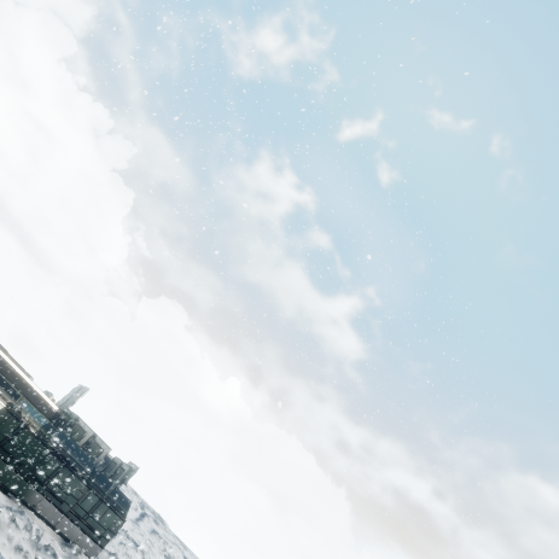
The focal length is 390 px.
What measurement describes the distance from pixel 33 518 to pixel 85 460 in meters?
3.68

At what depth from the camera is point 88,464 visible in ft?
90.6

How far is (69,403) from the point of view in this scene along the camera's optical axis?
32.7 meters

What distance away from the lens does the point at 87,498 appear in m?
27.4

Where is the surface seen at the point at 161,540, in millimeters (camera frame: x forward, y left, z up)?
(48326, 13075, -29381)

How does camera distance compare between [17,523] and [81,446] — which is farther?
[81,446]

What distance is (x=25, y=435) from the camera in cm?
2567

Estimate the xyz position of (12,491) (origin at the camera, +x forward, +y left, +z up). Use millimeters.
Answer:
(25137, 15359, -12164)

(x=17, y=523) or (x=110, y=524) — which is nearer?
(x=17, y=523)

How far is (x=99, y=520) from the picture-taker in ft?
91.0

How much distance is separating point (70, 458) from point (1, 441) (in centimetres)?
395

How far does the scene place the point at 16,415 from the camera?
25.4 m

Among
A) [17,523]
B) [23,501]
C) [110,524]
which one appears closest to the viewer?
[17,523]

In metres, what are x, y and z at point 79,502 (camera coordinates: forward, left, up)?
(27.11, 12.51, -13.96)

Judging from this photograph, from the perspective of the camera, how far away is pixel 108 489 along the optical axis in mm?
28765

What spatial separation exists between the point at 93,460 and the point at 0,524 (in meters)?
7.02

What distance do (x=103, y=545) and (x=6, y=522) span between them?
8324mm

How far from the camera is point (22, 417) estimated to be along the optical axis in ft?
85.2

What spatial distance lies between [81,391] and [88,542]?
1069 cm

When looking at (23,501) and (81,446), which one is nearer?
(23,501)

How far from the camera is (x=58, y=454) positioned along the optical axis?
2688 cm

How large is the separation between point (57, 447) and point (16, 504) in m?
3.59

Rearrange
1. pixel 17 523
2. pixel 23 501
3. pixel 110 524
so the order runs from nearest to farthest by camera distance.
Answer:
1. pixel 17 523
2. pixel 23 501
3. pixel 110 524
